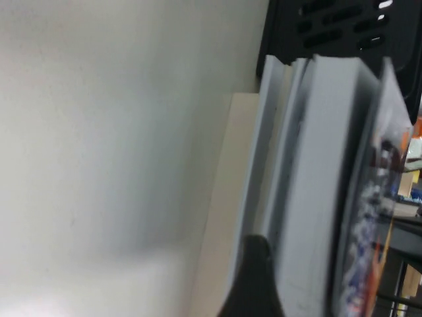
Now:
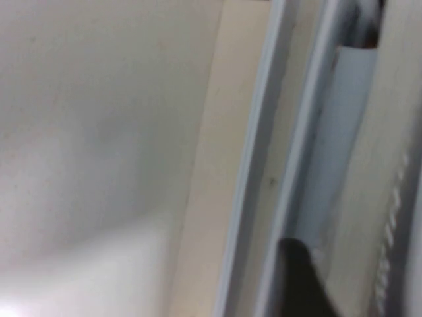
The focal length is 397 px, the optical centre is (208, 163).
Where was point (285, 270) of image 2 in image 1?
on the gripper
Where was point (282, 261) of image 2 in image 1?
on the gripper
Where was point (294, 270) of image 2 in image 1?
on the gripper
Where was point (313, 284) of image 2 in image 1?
on the gripper
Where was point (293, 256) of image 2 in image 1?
on the gripper
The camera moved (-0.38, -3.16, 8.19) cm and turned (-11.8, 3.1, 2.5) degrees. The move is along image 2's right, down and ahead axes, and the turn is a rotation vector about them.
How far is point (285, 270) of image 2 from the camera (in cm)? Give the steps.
In image 1: it moves with the camera, so can't triangulate
Depth ≈ 8.9 cm
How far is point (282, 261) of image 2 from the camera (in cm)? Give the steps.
In image 1: it moves with the camera, so can't triangulate
Depth ≈ 9.4 cm
